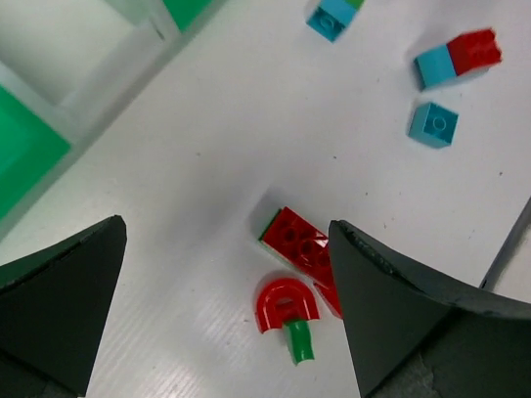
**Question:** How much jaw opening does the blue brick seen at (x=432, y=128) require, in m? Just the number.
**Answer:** 0.04

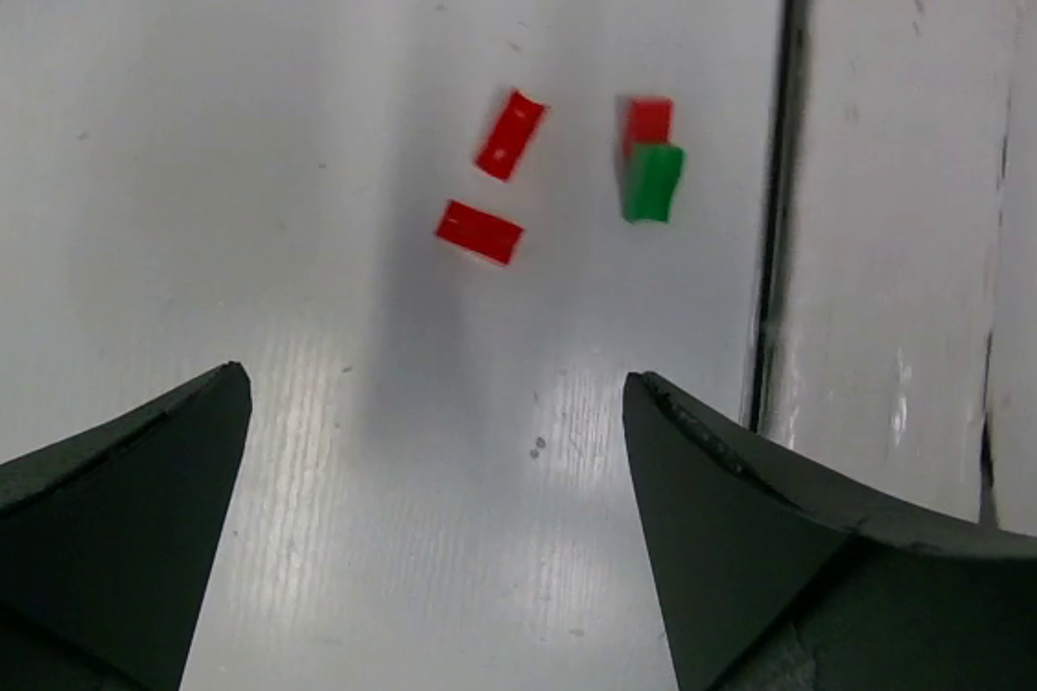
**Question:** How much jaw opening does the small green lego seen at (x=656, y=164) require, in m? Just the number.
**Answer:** 0.02

